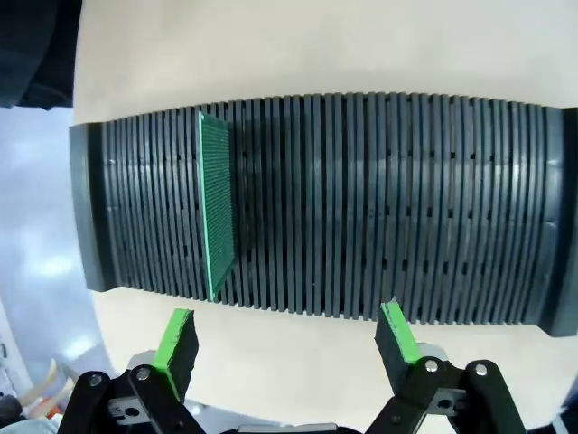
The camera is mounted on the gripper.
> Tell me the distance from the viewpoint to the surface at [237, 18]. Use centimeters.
26 centimeters from the camera.
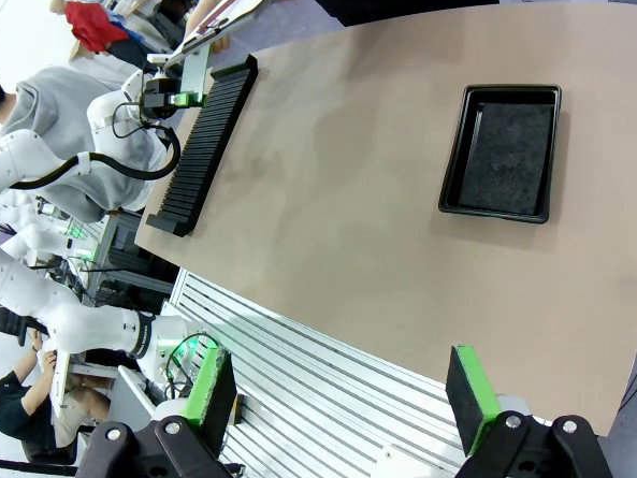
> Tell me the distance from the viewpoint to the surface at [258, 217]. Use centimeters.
73 centimeters from the camera.
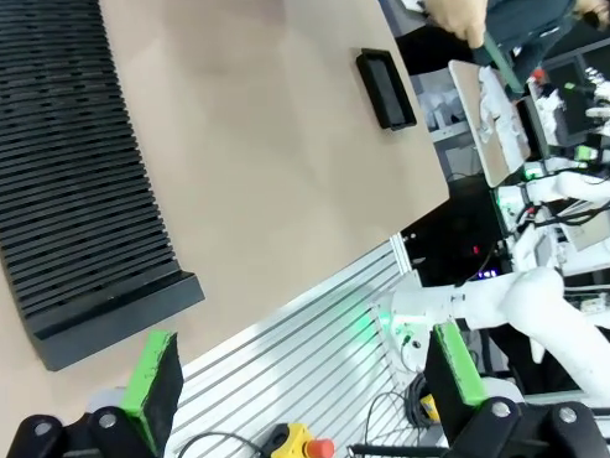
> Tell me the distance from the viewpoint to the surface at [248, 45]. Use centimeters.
67 centimeters from the camera.
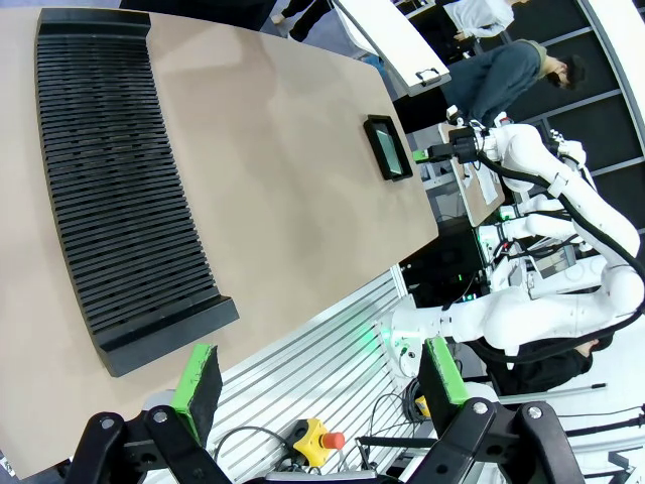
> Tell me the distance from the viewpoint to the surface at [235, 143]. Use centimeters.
58 centimeters from the camera.
